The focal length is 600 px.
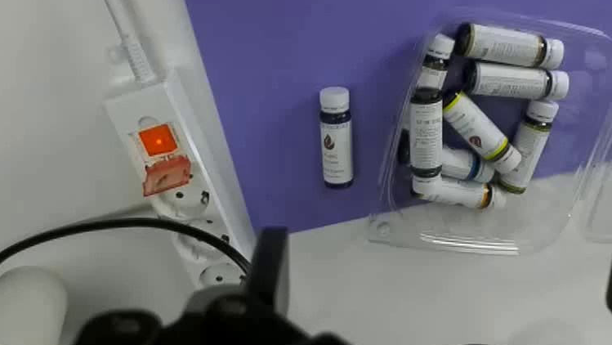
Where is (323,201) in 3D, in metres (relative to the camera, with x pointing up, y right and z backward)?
(-0.024, 0.015, -0.501)

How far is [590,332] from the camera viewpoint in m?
0.596

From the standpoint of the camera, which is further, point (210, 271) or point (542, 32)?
point (210, 271)

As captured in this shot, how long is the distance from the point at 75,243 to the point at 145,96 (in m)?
0.165

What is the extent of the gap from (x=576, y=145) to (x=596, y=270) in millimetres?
146

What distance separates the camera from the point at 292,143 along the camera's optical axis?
18.75 inches

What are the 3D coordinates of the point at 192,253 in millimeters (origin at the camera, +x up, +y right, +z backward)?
(-64, -89, -477)

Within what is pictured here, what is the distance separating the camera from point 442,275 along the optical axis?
0.547m

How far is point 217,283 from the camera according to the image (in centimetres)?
49.5

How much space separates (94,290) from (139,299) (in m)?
0.038

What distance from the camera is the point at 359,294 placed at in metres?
0.550

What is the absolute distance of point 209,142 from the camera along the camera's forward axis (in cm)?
47.1

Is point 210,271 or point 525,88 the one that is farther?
point 210,271

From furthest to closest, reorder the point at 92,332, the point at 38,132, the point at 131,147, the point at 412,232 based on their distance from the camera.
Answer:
1. the point at 412,232
2. the point at 38,132
3. the point at 131,147
4. the point at 92,332

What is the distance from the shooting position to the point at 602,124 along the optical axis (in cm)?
48.1

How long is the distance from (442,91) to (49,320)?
13.95 inches

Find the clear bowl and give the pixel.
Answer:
(467, 241)

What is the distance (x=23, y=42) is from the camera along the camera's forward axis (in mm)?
429
